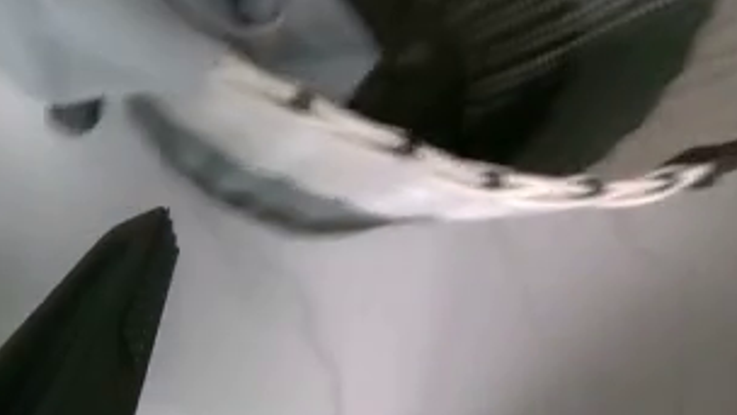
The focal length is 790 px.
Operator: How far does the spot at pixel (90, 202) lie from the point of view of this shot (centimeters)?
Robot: 67.7 cm
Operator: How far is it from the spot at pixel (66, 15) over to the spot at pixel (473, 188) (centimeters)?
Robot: 15.8 cm
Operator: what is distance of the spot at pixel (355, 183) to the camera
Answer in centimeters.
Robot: 35.3 cm
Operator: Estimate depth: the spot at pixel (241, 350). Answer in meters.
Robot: 0.718 m
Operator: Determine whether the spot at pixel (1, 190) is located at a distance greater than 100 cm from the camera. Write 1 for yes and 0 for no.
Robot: 0
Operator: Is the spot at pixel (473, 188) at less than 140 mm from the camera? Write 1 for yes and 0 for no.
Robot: 0
